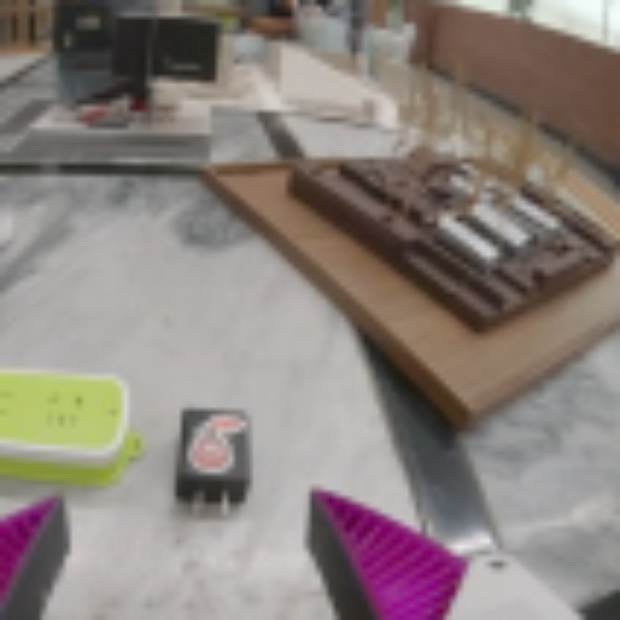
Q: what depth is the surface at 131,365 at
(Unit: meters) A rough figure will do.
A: 0.33 meters
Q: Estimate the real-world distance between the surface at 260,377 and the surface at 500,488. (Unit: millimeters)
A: 182 millimeters
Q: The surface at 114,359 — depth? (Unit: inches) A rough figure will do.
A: 13 inches
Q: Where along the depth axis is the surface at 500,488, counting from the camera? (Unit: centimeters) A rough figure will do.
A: 30 centimeters
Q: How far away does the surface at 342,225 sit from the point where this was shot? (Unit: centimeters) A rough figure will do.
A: 54 centimeters
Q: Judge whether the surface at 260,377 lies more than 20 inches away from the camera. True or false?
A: false
